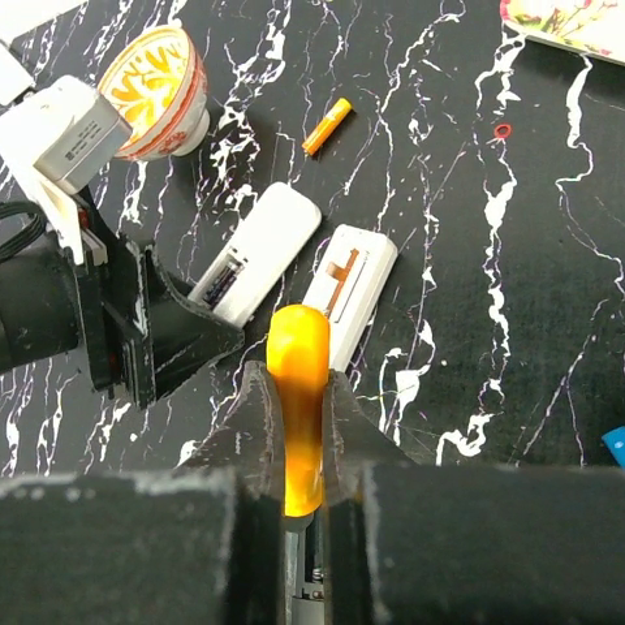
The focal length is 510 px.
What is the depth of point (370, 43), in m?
0.363
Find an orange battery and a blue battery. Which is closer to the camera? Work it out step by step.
Orange battery: at (336, 113), depth ~ 34.7 cm
Blue battery: at (620, 442), depth ~ 21.1 cm
Compare the depths: 21.1 < 34.7
Answer: blue battery
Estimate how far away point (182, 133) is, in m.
0.391
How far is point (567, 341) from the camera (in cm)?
23.9
